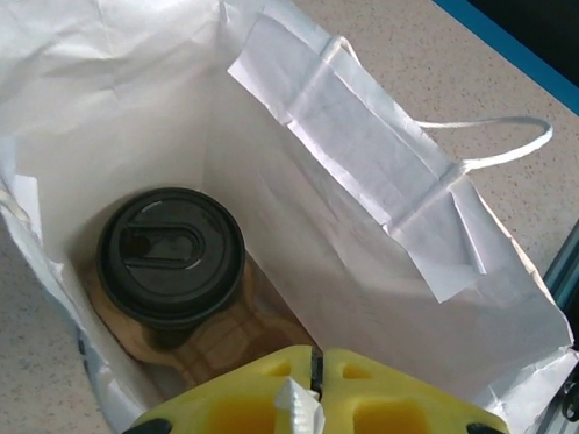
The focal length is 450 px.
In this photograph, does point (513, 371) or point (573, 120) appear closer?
point (513, 371)

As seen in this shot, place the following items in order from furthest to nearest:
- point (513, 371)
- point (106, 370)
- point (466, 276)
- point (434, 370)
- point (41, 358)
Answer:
1. point (41, 358)
2. point (434, 370)
3. point (466, 276)
4. point (513, 371)
5. point (106, 370)

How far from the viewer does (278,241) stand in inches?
12.19

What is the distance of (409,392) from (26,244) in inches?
4.35

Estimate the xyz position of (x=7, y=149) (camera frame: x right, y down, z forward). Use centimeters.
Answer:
(-9.0, -2.2, 14.8)

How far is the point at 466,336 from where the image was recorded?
0.650ft

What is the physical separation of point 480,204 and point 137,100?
0.575 ft

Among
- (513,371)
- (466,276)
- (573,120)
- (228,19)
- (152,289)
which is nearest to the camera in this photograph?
(513,371)

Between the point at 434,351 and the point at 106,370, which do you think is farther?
the point at 434,351

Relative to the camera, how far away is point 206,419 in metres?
0.07

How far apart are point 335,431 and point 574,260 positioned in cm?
52.0

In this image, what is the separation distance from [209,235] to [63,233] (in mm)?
86

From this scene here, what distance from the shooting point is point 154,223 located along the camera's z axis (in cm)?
27.7

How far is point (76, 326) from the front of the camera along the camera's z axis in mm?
130

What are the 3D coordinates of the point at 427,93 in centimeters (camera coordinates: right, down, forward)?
(17.0, -15.2, 54.7)

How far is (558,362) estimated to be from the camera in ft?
0.48

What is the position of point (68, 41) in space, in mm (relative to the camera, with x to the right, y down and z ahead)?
(-88, -70, 181)

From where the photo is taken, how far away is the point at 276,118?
216 millimetres

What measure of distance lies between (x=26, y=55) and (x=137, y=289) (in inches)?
5.33

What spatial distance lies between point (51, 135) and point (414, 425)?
205 mm

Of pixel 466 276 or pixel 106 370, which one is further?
pixel 466 276

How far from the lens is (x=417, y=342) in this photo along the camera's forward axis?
0.23m

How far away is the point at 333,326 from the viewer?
0.31 m
